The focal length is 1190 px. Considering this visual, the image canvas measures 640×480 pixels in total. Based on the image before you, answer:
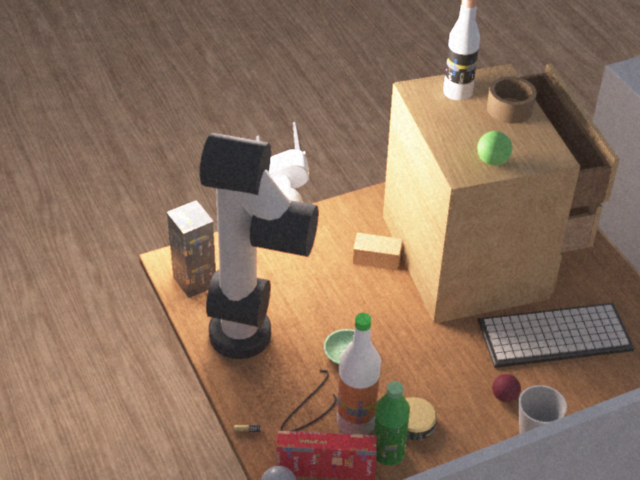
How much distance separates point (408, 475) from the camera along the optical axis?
2249 mm

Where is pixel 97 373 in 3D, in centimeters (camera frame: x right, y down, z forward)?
(-66.9, 40.2, 357.4)

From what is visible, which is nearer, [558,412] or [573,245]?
[558,412]

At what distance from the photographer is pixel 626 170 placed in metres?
3.826

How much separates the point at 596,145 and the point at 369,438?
760 mm

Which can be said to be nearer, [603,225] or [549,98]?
[549,98]

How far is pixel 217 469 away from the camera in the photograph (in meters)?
3.337

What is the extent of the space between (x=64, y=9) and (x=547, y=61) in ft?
6.571

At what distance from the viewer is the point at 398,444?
222.1 cm

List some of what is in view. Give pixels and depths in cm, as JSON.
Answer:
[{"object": "box", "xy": [192, 248], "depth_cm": 246.9}]

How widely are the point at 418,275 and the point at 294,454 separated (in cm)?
55.9

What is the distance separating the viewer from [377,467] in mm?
2260

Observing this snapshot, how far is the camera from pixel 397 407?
7.084 ft

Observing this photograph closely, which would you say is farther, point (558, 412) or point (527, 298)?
point (527, 298)

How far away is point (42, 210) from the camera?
160.62 inches

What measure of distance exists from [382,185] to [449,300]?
0.451m

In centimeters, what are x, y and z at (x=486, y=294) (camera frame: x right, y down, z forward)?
(35.2, 11.5, 250.8)

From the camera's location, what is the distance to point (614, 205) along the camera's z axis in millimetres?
3948
